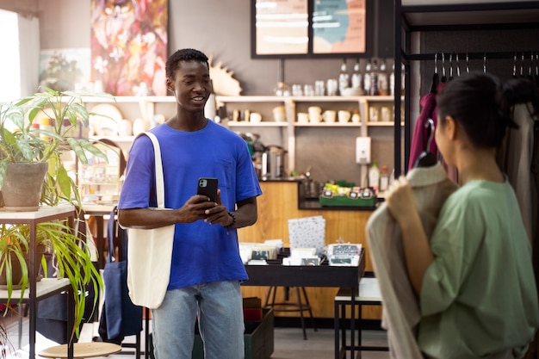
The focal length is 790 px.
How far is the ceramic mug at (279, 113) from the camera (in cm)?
824.2
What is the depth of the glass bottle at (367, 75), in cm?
803.9
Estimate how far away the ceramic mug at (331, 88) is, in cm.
815.6
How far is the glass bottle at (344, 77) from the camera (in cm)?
810.2
